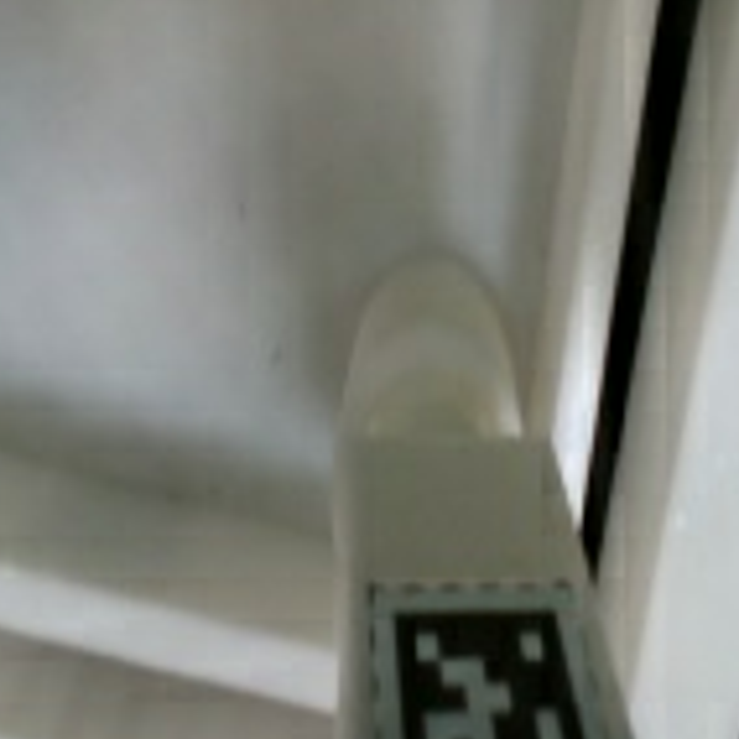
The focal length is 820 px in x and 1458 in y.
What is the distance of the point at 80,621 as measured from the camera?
0.162 m

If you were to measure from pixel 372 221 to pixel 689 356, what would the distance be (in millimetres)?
59

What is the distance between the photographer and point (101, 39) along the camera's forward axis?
151 mm

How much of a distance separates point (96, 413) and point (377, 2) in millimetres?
73

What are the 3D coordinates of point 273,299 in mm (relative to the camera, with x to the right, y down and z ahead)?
(-18, -8, 160)

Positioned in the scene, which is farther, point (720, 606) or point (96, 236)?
point (96, 236)

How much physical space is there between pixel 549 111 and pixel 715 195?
0.034 meters

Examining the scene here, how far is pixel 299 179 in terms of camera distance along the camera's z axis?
0.507ft

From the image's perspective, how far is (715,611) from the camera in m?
0.137

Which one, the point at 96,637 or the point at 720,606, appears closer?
the point at 720,606

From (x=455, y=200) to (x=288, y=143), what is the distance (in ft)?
0.102

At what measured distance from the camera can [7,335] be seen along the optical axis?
166 millimetres

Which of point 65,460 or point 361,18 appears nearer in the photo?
point 361,18

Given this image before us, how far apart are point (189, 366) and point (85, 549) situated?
29 millimetres

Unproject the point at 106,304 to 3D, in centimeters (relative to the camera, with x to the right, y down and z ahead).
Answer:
(-5.0, -0.7, 16.3)

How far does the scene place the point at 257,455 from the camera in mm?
168

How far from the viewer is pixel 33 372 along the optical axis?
0.549 feet

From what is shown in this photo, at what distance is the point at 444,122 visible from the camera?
0.150m

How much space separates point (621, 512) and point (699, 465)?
0.062 feet

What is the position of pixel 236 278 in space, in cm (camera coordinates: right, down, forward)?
(-2.5, -1.0, 16.0)

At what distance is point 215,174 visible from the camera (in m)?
0.155
